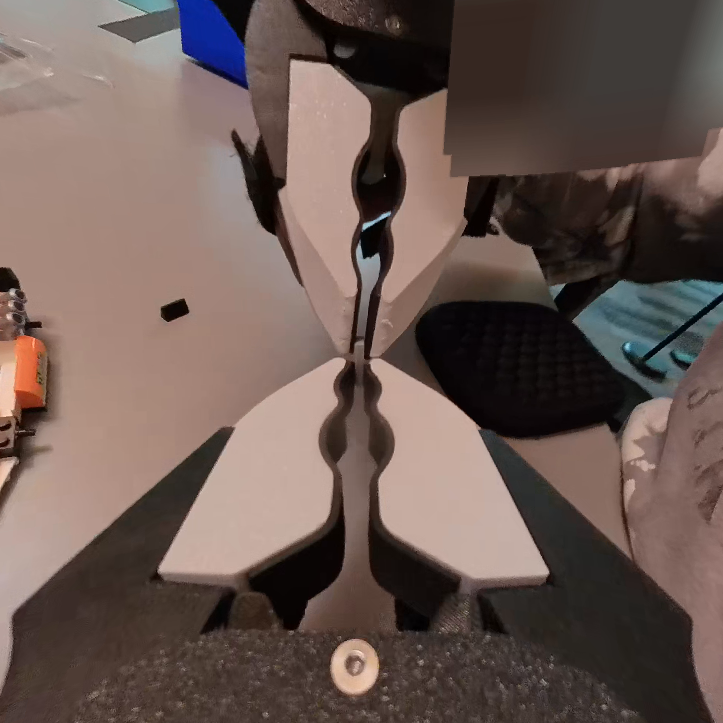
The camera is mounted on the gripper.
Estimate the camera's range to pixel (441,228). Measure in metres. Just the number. 0.136
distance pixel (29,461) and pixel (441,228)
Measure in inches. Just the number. 7.4
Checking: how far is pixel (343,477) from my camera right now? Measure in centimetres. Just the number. 20.6
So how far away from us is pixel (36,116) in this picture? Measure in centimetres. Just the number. 34.3
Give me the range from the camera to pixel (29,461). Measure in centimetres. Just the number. 16.3
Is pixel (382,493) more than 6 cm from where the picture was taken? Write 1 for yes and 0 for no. 1
